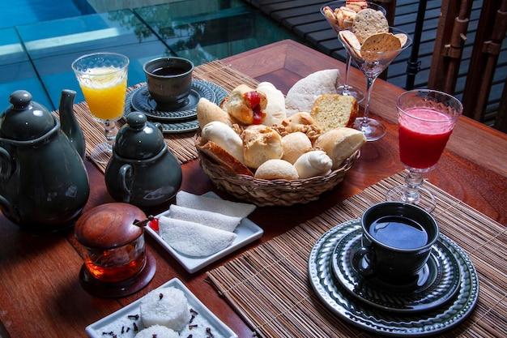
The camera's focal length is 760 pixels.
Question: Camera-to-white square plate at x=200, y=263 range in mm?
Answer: 962 mm.

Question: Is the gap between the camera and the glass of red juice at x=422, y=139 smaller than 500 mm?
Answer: No.

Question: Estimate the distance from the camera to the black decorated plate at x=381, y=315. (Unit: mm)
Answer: 886 mm.

